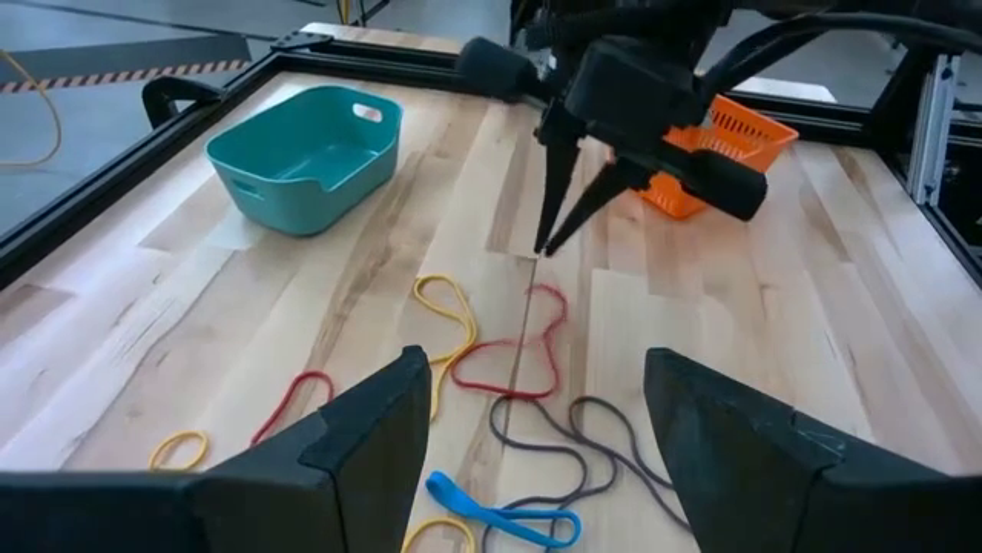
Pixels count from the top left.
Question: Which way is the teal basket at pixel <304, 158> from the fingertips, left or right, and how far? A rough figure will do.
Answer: Left by 8 in.

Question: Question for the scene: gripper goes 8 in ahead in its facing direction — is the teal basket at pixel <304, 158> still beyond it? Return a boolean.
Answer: True

